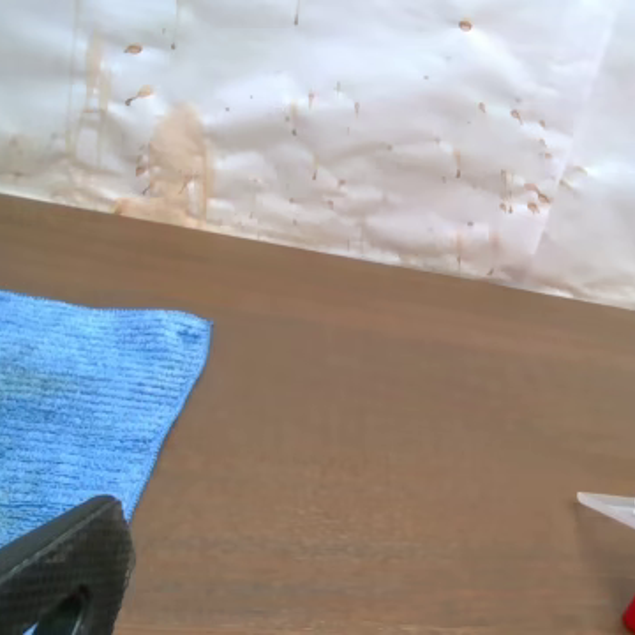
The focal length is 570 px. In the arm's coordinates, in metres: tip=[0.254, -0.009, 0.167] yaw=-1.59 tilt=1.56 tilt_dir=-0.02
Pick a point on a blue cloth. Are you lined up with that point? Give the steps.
Blue cloth: pixel (13, 394)
Where the gripper would land if it went straight down: below the picture
Offset right in the picture ≈ -0.195 m
Offset up in the picture ≈ 0.187 m
Picture right, in the arm's axes = (cos(yaw), sin(yaw)) = (cos(-1.59), sin(-1.59)) = (-0.019, -1.000)
Picture up, in the arm's axes = (-sin(yaw), cos(yaw)) = (1.000, -0.019)
Move = offset right * picture right + offset up * picture up = -0.195 * (-0.019, -1.000) + 0.187 * (1.000, -0.019) = (0.191, 0.191) m
Target = tip + move = (0.254, -0.009) + (0.191, 0.191) = (0.445, 0.182) m
Distance to move = sqrt(0.191^2 + 0.191^2) = 0.270 m
Lined up (within 0.02 m)? 0.270 >= 0.02, so no
